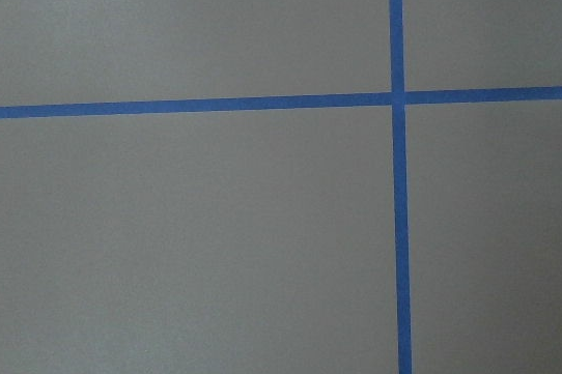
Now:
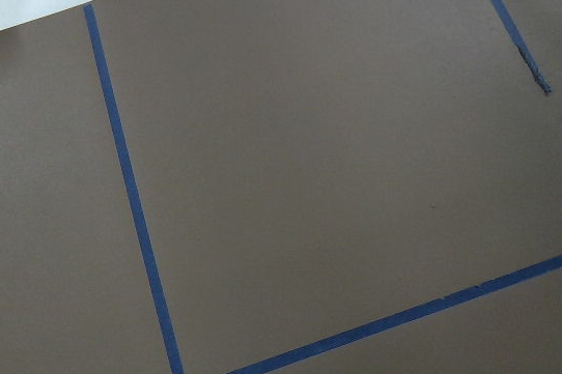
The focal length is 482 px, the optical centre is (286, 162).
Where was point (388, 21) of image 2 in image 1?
out of view
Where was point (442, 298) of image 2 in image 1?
out of view
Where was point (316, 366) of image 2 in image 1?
[550, 112]
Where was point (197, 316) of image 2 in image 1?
[431, 25]
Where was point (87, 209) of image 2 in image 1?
out of view
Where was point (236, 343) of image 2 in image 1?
[468, 65]
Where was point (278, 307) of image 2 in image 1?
[525, 40]
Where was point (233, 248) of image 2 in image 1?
out of view
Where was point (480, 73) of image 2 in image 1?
out of view
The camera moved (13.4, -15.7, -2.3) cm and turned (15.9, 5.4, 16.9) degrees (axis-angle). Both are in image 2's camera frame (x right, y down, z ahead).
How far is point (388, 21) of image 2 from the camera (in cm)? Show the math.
In image 1: out of view, so can't triangulate
Depth by eye: about 49.2 cm
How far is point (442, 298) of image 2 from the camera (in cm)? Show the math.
In image 1: out of view, so can't triangulate
Depth by eye: about 41.6 cm
